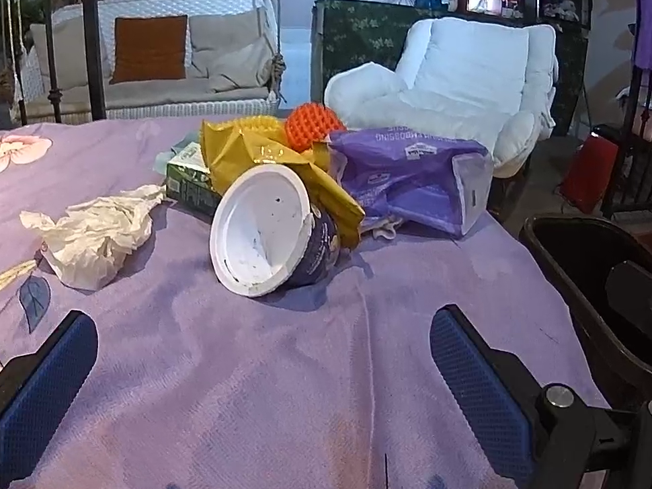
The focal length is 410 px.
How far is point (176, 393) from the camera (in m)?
0.193
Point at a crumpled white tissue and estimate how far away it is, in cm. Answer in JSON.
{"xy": [95, 236], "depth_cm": 27.5}
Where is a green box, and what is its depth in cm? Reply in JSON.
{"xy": [189, 179], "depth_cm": 37.4}
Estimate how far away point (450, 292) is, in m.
0.260
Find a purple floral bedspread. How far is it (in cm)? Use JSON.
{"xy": [196, 381], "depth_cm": 20.2}
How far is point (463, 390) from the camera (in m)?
0.083
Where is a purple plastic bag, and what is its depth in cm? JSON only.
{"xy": [411, 179], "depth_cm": 32.7}
